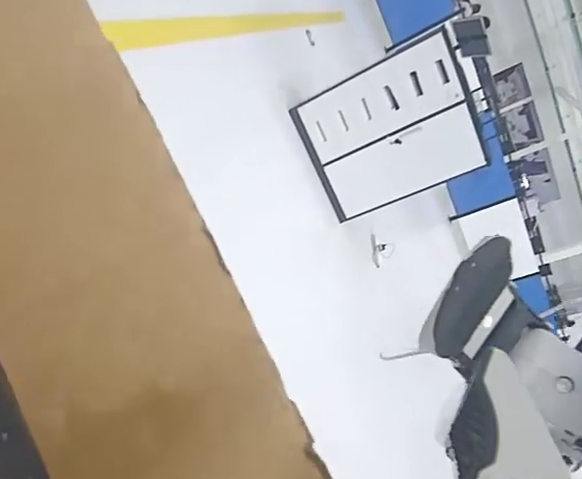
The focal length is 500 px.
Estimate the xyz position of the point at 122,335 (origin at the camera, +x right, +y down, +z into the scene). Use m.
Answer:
(-0.048, 0.027, 0.135)

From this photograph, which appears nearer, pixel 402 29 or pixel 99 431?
pixel 99 431

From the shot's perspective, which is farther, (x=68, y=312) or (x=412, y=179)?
(x=412, y=179)

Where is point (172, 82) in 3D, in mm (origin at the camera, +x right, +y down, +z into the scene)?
(-443, -585, 1922)

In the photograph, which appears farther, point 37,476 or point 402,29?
point 402,29

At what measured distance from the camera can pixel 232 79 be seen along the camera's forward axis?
241.0 cm

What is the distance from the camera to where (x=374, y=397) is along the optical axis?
2604 millimetres

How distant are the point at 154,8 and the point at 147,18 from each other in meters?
0.086

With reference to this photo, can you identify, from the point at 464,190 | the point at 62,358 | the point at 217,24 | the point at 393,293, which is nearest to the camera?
the point at 62,358

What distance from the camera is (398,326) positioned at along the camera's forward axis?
3.257 meters

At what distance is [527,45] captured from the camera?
232.70 inches

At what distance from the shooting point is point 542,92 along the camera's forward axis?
235.52 inches

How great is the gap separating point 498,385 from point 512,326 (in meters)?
0.157

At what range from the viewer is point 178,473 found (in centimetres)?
14.0

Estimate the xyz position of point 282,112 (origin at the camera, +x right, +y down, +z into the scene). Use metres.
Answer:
(-0.052, -0.671, 2.804)

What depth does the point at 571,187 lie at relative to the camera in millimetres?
6289

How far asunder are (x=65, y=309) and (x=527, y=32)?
21.872ft

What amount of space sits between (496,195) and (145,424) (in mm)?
5741

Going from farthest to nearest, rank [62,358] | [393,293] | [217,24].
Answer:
[393,293], [217,24], [62,358]

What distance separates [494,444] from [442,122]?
2.792 meters

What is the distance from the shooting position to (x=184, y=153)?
6.019 feet

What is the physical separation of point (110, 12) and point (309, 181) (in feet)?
4.515

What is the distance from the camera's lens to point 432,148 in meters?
2.779
